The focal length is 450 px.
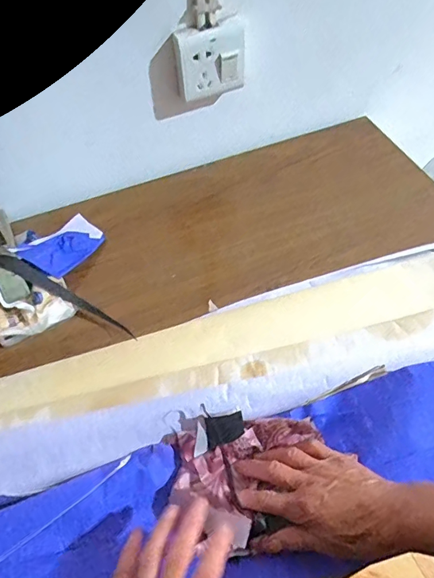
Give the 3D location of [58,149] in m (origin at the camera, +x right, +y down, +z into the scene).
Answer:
(-0.268, -0.237, 0.764)

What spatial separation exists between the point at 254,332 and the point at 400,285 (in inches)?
7.62

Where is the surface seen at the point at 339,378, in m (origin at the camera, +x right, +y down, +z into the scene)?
(0.127, 0.093, 0.465)

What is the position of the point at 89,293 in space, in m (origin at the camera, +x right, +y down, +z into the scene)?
(-0.158, 0.006, 0.560)

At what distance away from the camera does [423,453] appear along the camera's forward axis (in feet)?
1.363

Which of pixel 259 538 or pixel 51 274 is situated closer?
pixel 259 538

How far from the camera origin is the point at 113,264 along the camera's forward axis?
0.590 m

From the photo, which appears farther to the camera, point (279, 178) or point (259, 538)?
point (279, 178)

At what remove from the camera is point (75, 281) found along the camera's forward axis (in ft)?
1.899

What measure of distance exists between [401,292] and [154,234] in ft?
1.069

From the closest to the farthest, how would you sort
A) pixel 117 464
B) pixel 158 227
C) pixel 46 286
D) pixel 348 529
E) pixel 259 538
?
pixel 348 529, pixel 259 538, pixel 117 464, pixel 46 286, pixel 158 227

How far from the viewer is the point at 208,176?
0.671m

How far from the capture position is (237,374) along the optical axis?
468 millimetres

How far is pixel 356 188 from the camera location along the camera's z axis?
643mm

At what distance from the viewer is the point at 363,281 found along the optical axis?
0.544 metres

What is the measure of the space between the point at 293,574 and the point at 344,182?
0.491 metres

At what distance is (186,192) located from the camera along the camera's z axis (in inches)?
25.88

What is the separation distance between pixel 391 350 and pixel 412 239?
0.687 feet

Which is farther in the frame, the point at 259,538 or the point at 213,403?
the point at 213,403

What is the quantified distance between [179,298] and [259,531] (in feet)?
0.906

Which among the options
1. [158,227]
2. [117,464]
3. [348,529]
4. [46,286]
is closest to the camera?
[348,529]

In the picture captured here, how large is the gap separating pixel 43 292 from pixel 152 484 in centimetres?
25.3

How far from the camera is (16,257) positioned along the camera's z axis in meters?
0.536
